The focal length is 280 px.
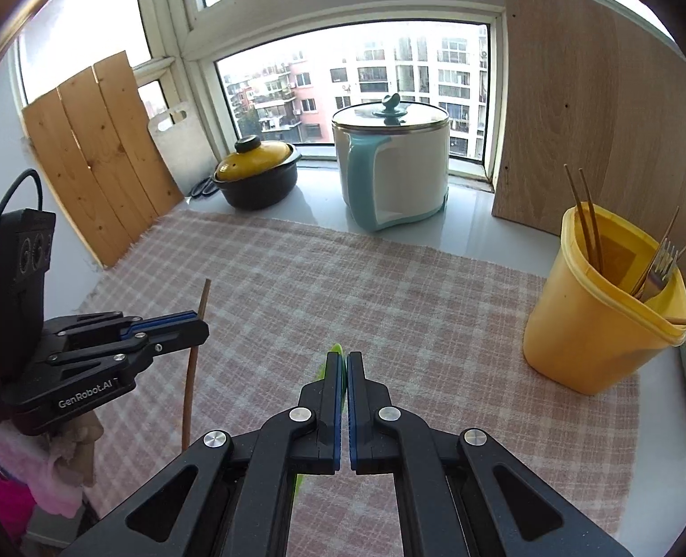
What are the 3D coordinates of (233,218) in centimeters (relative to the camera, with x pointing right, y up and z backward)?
(-20.3, 11.3, -47.5)

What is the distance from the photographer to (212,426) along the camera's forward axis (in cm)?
22.8

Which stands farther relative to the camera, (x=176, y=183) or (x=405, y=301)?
(x=176, y=183)

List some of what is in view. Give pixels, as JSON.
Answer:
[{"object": "metal fork", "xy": [659, 268]}, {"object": "yellow plastic tub", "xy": [595, 313]}]

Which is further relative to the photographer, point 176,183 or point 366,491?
point 176,183

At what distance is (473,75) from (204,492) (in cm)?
57.9

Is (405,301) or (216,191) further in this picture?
(216,191)

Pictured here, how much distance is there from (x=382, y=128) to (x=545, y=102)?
24.2 cm

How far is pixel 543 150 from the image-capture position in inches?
11.18

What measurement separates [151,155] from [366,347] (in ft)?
2.054

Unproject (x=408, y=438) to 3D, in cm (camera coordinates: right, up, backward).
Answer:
(1.8, -4.4, -6.5)

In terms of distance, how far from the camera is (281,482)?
5.0 centimetres

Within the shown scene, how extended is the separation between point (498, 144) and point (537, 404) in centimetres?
41.4

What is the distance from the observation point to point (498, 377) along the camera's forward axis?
0.224m

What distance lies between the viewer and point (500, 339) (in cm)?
25.0

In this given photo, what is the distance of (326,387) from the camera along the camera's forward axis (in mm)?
93

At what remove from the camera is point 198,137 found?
1.910ft

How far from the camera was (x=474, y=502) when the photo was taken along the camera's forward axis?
0.045m
